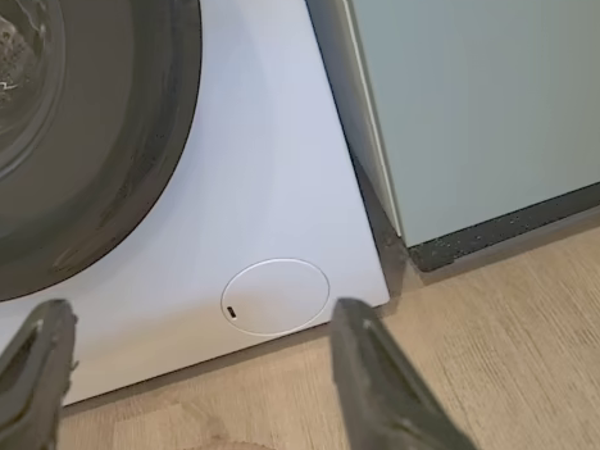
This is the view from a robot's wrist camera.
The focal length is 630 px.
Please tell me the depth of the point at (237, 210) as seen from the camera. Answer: ~0.577 meters
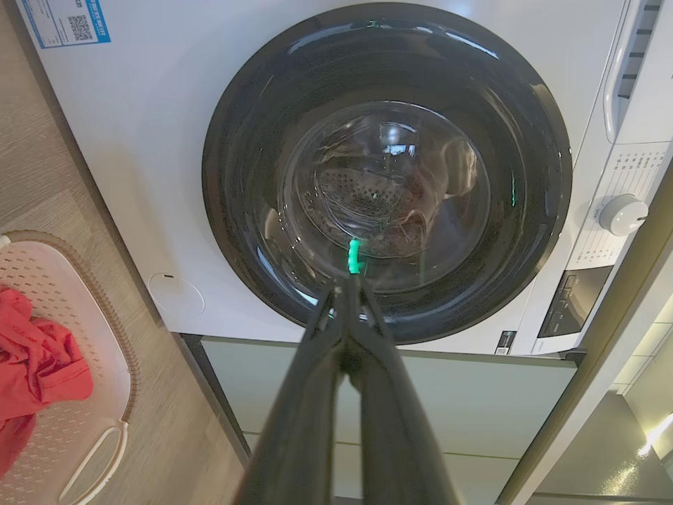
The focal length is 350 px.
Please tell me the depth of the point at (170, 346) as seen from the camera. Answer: ~0.817 meters
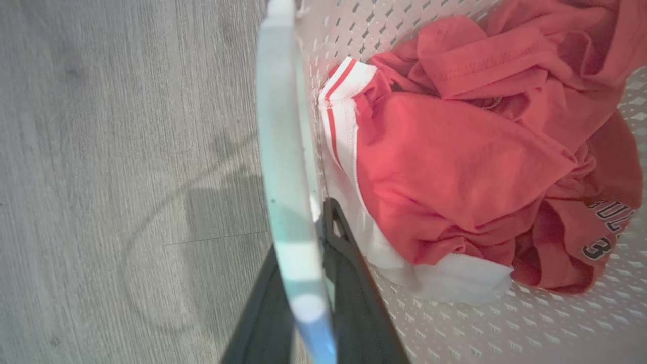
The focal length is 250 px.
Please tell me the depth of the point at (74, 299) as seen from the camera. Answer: ~0.220 meters
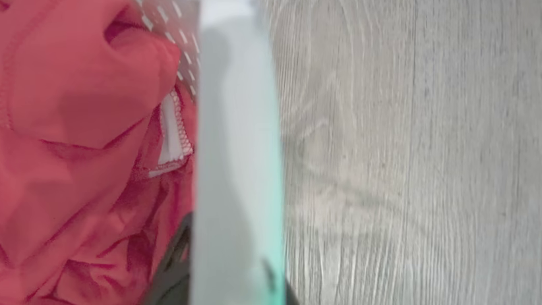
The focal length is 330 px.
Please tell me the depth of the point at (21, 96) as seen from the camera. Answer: ~0.101 meters
